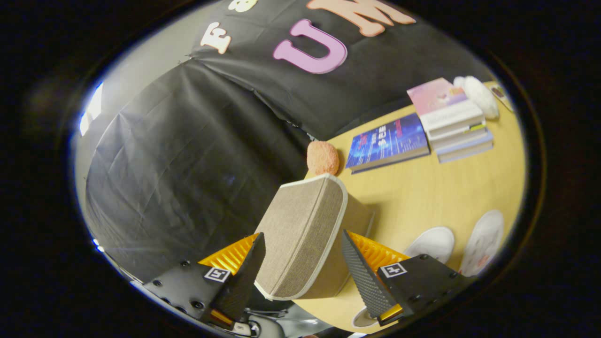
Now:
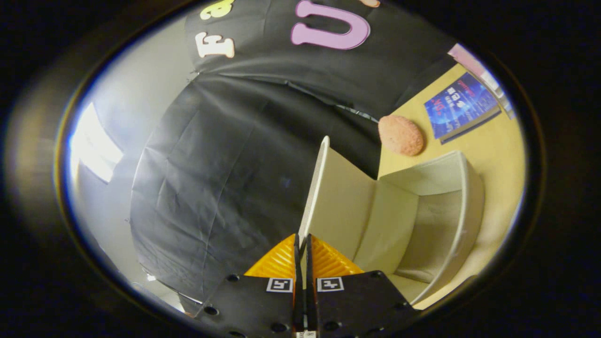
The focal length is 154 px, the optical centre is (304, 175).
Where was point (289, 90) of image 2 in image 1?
[252, 97]
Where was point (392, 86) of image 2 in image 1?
[340, 115]
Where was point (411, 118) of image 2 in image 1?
[339, 147]
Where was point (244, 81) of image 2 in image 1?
[220, 79]
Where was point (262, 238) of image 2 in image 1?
[188, 220]
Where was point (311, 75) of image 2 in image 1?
[275, 89]
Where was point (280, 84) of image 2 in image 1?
[247, 90]
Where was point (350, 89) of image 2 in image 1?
[302, 109]
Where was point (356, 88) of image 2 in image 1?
[307, 110]
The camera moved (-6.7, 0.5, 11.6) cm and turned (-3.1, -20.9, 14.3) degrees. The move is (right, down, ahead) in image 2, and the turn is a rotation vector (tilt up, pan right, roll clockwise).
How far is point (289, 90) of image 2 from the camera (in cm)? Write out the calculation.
Same point in image 1: (252, 97)
Lens distortion: too large to triangulate
Depth ≈ 72.5 cm
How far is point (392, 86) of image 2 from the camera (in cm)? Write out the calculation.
Same point in image 1: (340, 115)
Lens distortion: too large to triangulate
Depth ≈ 50.4 cm
